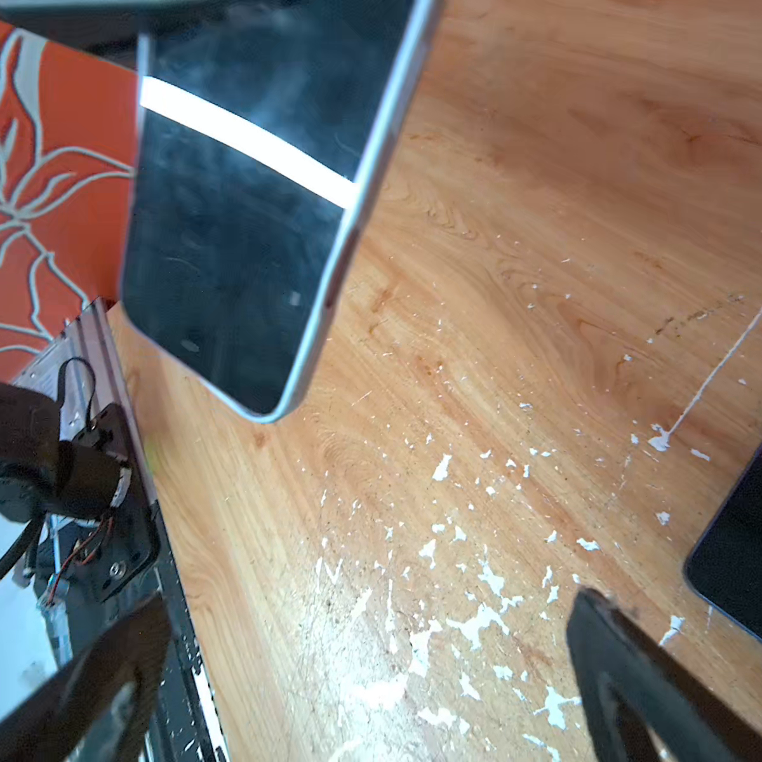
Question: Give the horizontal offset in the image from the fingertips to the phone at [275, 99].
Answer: Left: 2.1cm

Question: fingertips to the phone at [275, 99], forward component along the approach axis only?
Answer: Around 5.9cm

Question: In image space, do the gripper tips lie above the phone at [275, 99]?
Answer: No

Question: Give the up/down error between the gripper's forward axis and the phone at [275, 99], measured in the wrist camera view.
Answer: Up: 9.6cm

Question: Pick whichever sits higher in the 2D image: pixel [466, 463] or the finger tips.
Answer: Pixel [466, 463]

